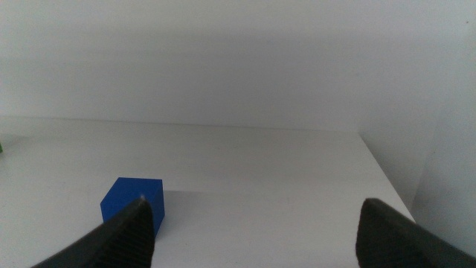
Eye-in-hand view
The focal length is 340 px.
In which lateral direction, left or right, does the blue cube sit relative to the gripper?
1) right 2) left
2) left
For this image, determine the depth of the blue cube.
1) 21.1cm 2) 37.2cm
2) 37.2cm
